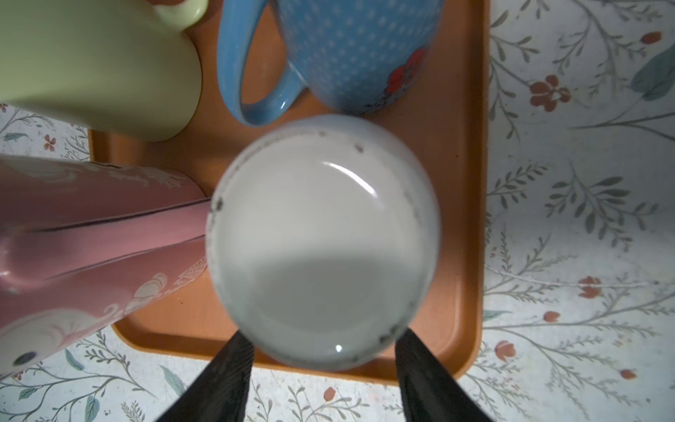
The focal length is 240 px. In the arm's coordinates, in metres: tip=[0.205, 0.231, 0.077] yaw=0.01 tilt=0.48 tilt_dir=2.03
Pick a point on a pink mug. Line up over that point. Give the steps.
Pink mug: pixel (91, 237)
Where the gripper would land: (345, 280)
Gap right in the image ≈ -0.091 m
Gap up in the image ≈ 0.039 m
Image right, in the arm's axes = (cos(yaw), sin(yaw)) = (cos(0.01), sin(0.01)) = (1.000, 0.010)
Image up, in the arm's axes = (-sin(yaw), cos(yaw)) = (-0.010, 1.000)
Move = gap right × image right + gap up × image up = -0.091 × (1.000, 0.010) + 0.039 × (-0.010, 1.000) = (-0.091, 0.038) m
Goal = tip + move = (0.205, 0.231) + (-0.091, 0.038) = (0.114, 0.269) m
Length of the move = √((-0.091)² + 0.038²) = 0.099 m
Lined up to begin with (within 0.02 m)? 0.099 ≥ 0.02, so no
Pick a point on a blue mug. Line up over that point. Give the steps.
Blue mug: pixel (347, 51)
Where the gripper would land: (345, 280)
Gap right in the image ≈ 0.010 m
Gap up in the image ≈ 0.105 m
Image right, in the arm's axes = (cos(yaw), sin(yaw)) = (cos(0.01), sin(0.01)) = (1.000, 0.010)
Image up, in the arm's axes = (-sin(yaw), cos(yaw)) = (-0.010, 1.000)
Move = gap right × image right + gap up × image up = 0.010 × (1.000, 0.010) + 0.105 × (-0.010, 1.000) = (0.009, 0.105) m
Goal = tip + move = (0.205, 0.231) + (0.009, 0.105) = (0.214, 0.336) m
Length of the move = √(0.009² + 0.105²) = 0.105 m
Lined up to begin with (within 0.02 m)? 0.105 ≥ 0.02, so no
